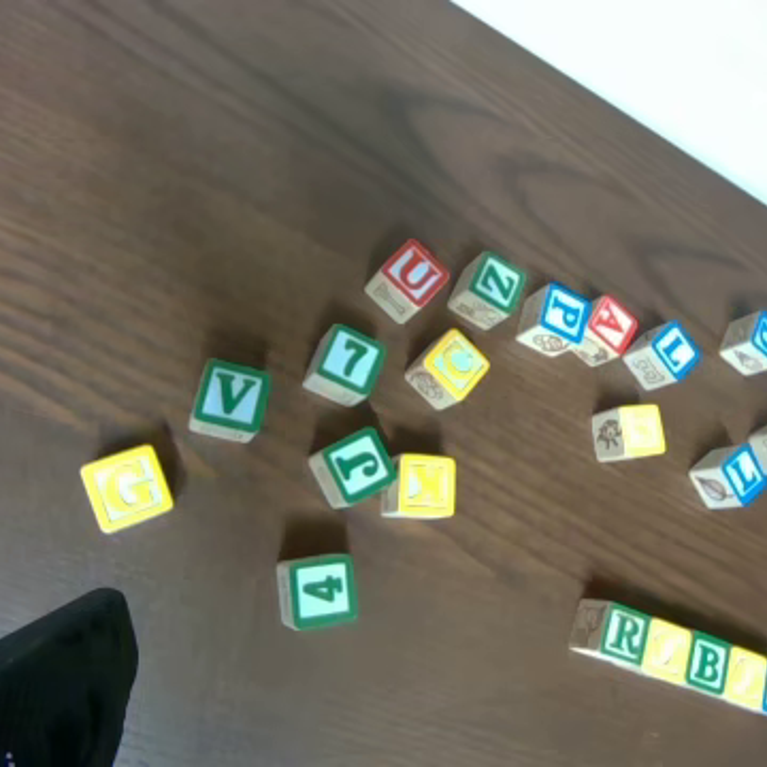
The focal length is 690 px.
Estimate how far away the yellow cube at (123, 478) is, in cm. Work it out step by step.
Physical size ≈ 3.1 cm
Endpoints: (114, 453), (139, 521)
Apparent size = √((139 − 114)² + (521 − 453)²) = 72 px
Depth = focal length × physical size ÷ apparent size = 690 × 3.1 ÷ 72 = 29.7 cm
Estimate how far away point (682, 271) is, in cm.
50.0
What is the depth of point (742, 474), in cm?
44.1
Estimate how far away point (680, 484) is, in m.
0.459
